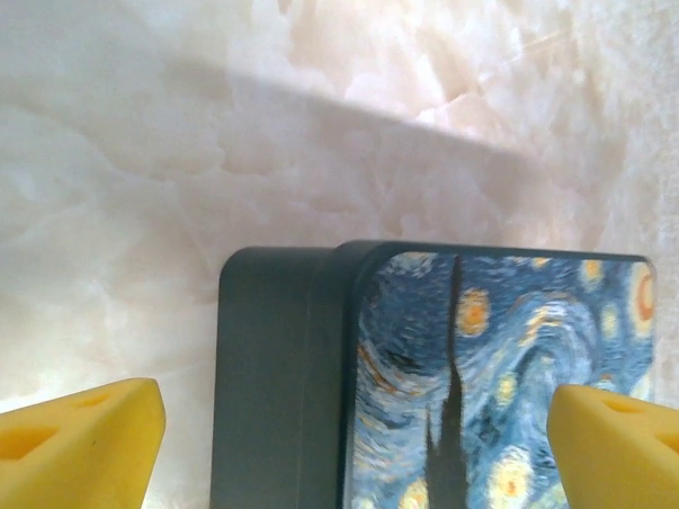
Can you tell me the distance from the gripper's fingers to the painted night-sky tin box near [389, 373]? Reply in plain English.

Distance from the fingertips to the painted night-sky tin box: 9 millimeters.

